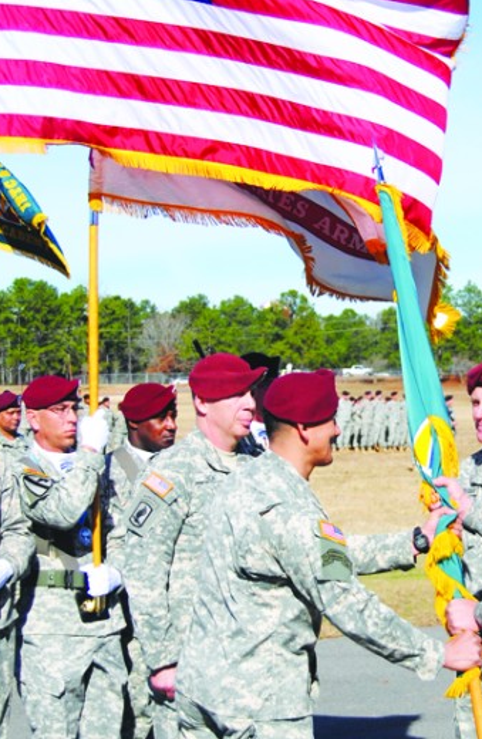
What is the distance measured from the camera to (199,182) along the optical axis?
6657 millimetres

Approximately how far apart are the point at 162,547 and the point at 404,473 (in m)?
22.0

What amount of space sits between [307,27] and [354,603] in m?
3.30

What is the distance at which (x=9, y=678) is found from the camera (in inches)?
206

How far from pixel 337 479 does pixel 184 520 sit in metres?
20.3

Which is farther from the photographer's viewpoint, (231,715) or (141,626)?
(141,626)

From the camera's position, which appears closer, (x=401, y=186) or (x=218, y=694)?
(x=218, y=694)

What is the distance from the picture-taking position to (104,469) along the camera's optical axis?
540cm

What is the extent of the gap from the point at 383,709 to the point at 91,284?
3.97 meters

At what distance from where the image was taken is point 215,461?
202 inches

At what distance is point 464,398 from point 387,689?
55857 mm

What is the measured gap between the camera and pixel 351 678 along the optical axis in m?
8.83

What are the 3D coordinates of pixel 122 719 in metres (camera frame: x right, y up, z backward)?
(-0.53, -1.59, -5.60)

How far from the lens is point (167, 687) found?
4.84 metres

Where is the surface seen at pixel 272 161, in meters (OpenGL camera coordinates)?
(0.15, 1.01, -6.04)

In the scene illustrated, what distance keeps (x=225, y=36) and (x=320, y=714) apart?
4225mm

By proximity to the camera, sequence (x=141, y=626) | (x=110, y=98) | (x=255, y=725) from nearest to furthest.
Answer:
1. (x=255, y=725)
2. (x=141, y=626)
3. (x=110, y=98)

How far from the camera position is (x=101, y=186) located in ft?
20.4

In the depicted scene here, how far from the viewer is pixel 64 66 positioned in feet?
19.1

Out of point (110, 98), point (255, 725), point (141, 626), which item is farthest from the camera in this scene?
point (110, 98)

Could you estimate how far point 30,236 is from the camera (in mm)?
7671

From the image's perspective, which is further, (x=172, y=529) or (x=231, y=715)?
(x=172, y=529)

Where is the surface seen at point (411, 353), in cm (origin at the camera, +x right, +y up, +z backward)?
(63, 6, -462)
